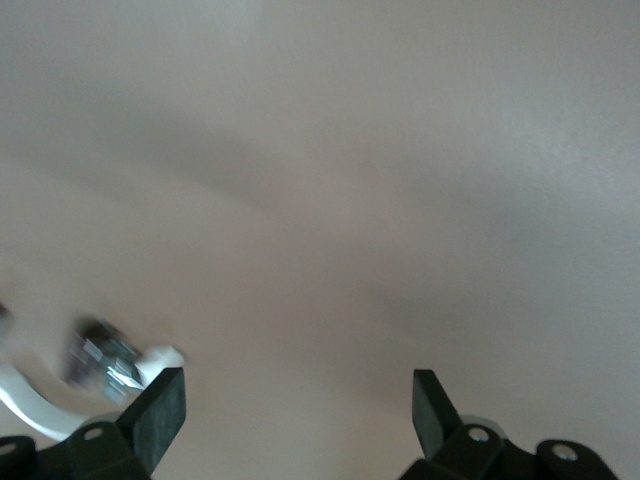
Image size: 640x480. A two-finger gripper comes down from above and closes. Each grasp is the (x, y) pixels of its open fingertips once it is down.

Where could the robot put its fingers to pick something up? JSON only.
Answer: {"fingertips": [[70, 328], [152, 380]]}

